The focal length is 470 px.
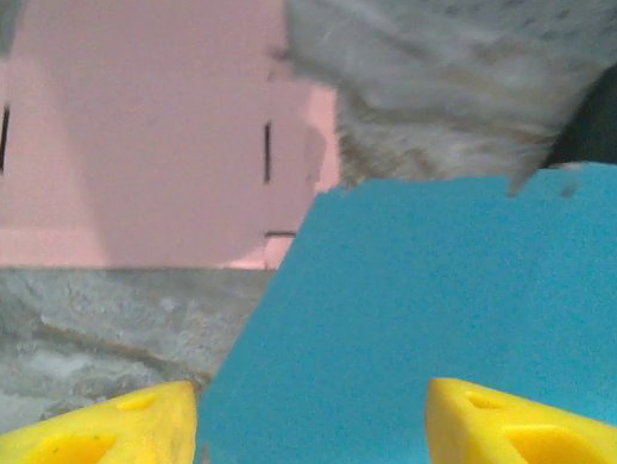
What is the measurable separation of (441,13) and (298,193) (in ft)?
0.907

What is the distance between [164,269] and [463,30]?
386 millimetres

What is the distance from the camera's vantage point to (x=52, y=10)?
14.63 inches

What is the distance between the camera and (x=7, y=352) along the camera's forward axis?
0.310 metres

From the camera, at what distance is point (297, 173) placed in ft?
1.221

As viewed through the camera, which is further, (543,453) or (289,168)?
(289,168)

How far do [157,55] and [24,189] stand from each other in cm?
14.7

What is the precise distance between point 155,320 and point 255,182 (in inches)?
5.01

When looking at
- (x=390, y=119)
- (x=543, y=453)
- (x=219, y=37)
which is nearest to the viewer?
(x=543, y=453)

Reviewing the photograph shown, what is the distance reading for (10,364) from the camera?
308 mm

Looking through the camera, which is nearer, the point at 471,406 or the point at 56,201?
the point at 471,406

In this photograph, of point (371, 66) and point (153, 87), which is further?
point (371, 66)

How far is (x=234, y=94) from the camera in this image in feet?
1.236

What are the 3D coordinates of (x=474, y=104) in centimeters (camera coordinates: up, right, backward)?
(12.5, 16.2, -45.6)

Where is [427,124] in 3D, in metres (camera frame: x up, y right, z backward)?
(0.101, 0.111, -0.437)

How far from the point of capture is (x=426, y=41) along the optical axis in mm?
472

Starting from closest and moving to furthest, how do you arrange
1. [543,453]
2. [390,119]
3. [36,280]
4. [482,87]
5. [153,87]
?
1. [543,453]
2. [36,280]
3. [153,87]
4. [390,119]
5. [482,87]

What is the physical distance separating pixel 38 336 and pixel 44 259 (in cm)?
5.3

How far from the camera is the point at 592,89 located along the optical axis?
45.0 centimetres

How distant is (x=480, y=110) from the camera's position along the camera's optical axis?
0.454 metres

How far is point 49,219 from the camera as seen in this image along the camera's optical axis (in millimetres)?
332

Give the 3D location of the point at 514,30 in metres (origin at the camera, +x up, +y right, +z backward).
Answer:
(0.217, 0.222, -0.501)

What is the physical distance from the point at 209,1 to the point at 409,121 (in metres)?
0.210
